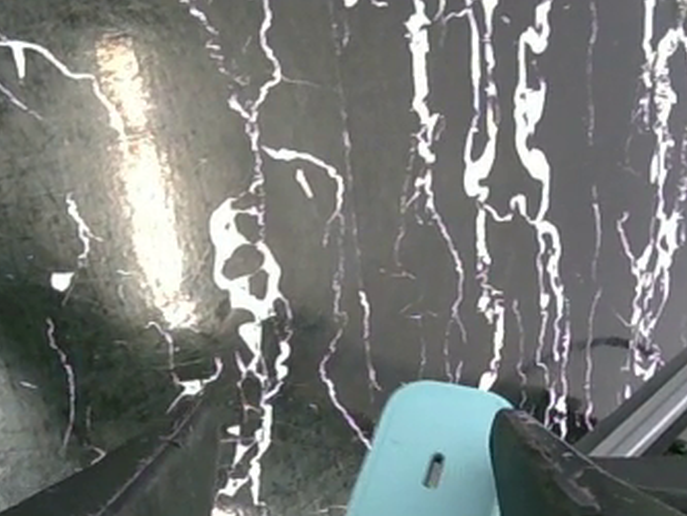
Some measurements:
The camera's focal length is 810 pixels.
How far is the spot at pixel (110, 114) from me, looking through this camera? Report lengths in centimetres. About 22.3 cm.
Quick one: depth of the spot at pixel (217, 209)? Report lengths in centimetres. About 25.4 cm.
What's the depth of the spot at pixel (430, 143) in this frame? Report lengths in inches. About 12.6 in.
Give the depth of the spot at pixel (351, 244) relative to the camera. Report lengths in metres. About 0.299 m.
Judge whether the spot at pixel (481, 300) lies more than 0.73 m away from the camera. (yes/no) No.
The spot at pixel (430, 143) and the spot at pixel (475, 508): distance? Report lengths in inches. About 7.7 in.
